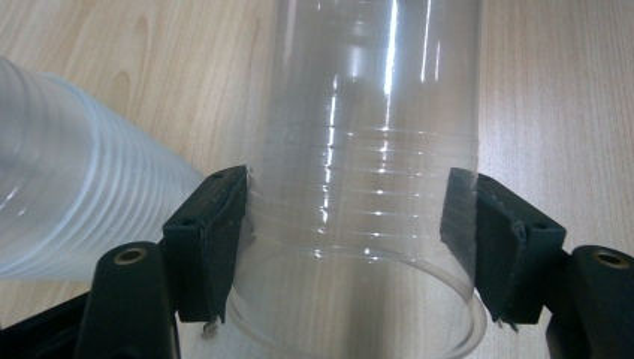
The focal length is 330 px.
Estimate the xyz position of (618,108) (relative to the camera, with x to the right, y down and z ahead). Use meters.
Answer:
(0.163, -0.039, 0.175)

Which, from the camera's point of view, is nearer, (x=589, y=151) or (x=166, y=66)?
(x=589, y=151)

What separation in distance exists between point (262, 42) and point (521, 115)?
0.168m

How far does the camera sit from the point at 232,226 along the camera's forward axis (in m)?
0.087

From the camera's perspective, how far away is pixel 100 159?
0.350 ft

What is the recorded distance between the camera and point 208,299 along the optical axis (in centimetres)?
7.4

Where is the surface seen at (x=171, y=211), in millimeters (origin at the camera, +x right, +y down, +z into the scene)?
(-65, 14, 145)

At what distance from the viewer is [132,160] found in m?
0.122

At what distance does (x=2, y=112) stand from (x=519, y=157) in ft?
0.692

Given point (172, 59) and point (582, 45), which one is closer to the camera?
point (582, 45)

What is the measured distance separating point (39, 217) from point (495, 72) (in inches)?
8.78

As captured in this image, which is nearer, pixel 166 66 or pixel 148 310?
pixel 148 310

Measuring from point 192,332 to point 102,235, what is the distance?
8.4cm

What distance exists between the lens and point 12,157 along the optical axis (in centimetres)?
8.4

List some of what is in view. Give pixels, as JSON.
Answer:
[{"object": "clear plastic cup", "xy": [367, 186]}]

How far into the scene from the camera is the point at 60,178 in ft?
0.313

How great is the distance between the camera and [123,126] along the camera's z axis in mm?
126

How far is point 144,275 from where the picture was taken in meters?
0.062
